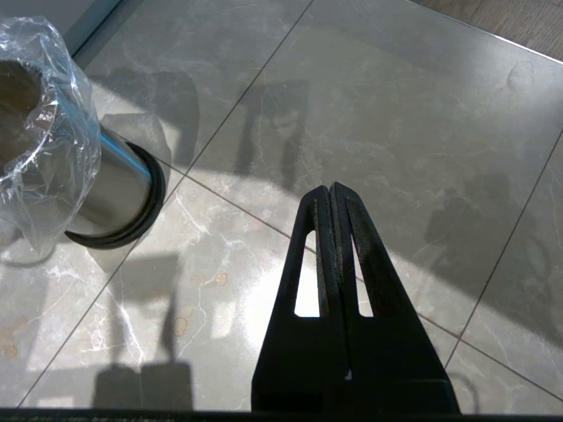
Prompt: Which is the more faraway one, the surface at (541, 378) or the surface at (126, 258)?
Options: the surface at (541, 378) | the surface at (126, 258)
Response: the surface at (126, 258)

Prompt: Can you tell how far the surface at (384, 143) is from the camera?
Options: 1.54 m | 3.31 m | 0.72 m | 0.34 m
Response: 0.72 m

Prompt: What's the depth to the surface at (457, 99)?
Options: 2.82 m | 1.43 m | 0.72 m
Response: 0.72 m

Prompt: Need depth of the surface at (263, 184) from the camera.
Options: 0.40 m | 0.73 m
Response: 0.73 m

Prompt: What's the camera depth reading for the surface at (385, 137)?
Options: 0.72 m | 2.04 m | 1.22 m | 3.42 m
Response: 0.72 m

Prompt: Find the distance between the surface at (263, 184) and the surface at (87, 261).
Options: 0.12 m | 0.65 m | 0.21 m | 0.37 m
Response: 0.37 m

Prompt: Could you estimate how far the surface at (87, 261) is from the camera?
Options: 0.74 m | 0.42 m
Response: 0.74 m

